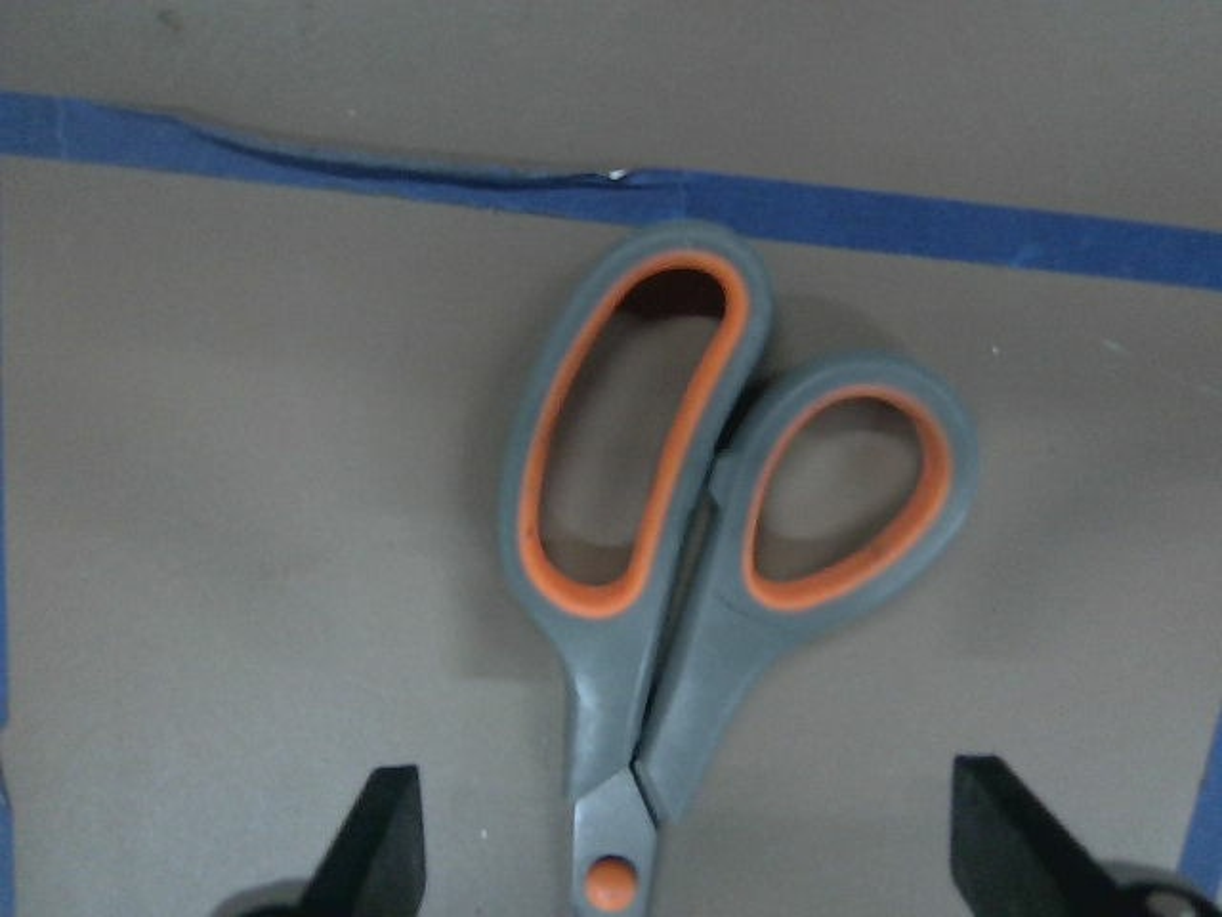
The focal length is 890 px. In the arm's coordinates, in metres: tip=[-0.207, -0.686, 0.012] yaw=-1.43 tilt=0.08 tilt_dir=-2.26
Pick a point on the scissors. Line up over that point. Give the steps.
Scissors: pixel (638, 765)
Where the gripper would land: (680, 778)
Error right in the image: about -0.007 m
Error up in the image: about 0.002 m
Image right, in the arm's axes = (cos(yaw), sin(yaw)) = (cos(-1.43), sin(-1.43)) = (0.140, -0.990)
Image up, in the arm's axes = (-sin(yaw), cos(yaw)) = (0.990, 0.140)
Move = error right * image right + error up * image up = -0.007 * (0.140, -0.990) + 0.002 * (0.990, 0.140) = (0.001, 0.007) m
Target = tip + move = (-0.207, -0.686) + (0.001, 0.007) = (-0.206, -0.679) m
Distance to move = sqrt(0.001^2 + 0.007^2) = 0.007 m
Lined up to begin with (within 0.02 m)? 0.007 < 0.02, so yes
